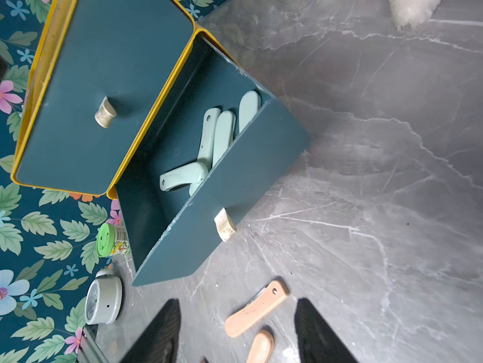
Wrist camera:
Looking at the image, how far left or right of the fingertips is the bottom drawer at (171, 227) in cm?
5 centimeters left
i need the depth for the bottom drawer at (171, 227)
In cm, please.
~16 centimeters
